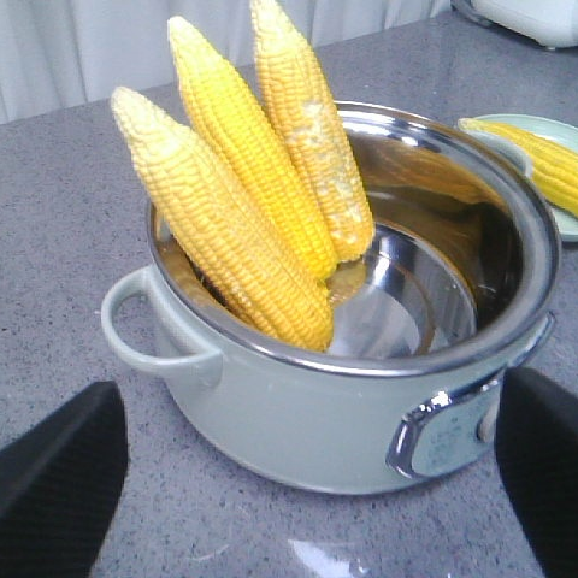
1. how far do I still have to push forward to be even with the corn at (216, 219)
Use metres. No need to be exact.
0.20 m
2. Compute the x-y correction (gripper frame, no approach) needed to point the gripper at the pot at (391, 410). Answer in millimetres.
40 mm to the right, 98 mm down
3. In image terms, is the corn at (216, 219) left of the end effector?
yes
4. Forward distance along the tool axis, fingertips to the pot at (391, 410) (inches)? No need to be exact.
5 in
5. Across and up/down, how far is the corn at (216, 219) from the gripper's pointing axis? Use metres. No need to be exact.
0.05 m to the left, 0.02 m down
